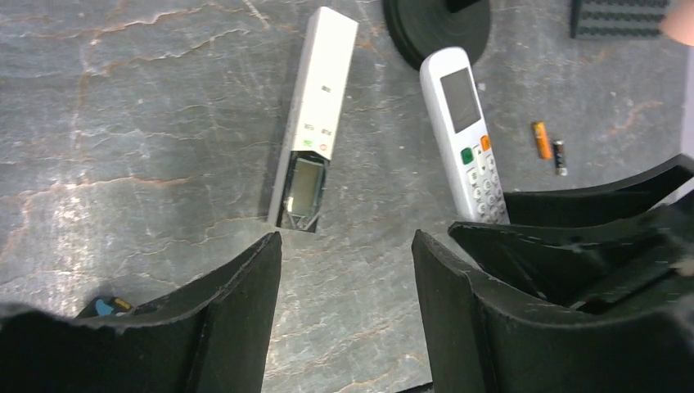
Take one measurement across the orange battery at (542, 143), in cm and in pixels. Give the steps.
Physical span ≈ 4.3 cm
Edge pixels: (537, 122), (546, 159)
Span in pixels = √((546 - 537)² + (159 - 122)²) = 38 px
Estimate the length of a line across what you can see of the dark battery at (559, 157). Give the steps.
Physical span ≈ 4.3 cm
Edge pixels: (557, 140), (562, 175)
Span in pixels = √((562 - 557)² + (175 - 140)²) = 35 px
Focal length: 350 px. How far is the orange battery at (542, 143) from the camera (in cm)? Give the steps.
Distance = focal length · physical span / span in pixels = 350 · 4.3 / 38 = 39.6 cm
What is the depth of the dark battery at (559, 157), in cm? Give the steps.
Distance = focal length · physical span / span in pixels = 350 · 4.3 / 35 = 43.0 cm
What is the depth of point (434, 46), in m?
0.29
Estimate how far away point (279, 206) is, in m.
0.23
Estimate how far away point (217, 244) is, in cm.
23.3
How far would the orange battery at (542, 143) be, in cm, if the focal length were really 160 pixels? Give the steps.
Distance = focal length · physical span / span in pixels = 160 · 4.3 / 38 = 18.1 cm
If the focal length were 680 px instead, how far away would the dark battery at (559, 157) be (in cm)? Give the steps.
Distance = focal length · physical span / span in pixels = 680 · 4.3 / 35 = 83.5 cm
